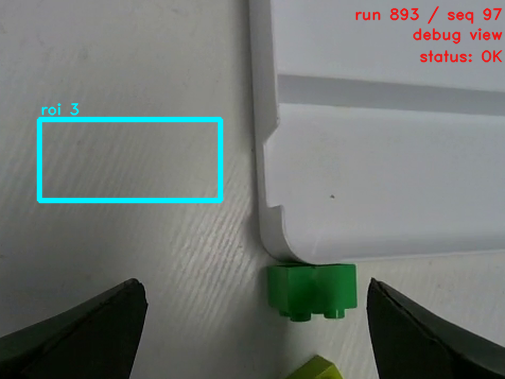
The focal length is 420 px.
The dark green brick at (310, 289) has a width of 2.2 cm.
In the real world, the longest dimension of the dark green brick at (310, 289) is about 4.1 cm.
